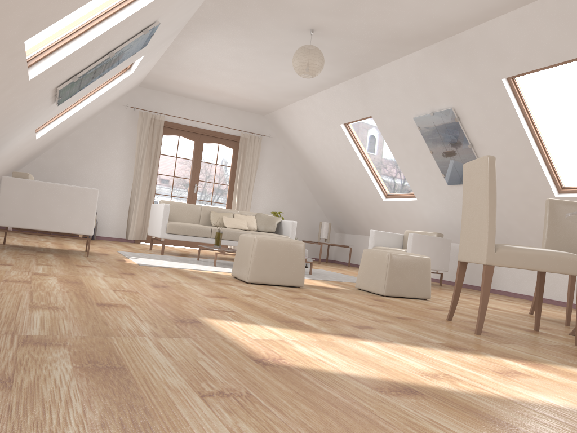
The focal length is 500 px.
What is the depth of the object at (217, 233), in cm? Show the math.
Edges: (218, 217), (218, 246)
Actual size ≈ 33.3 cm
Size in pixels = 246 − 217 = 29 px
Distance from the camera = focal length × actual size ÷ size in pixels = 500 × 33.3 ÷ 29 = 574.1 cm
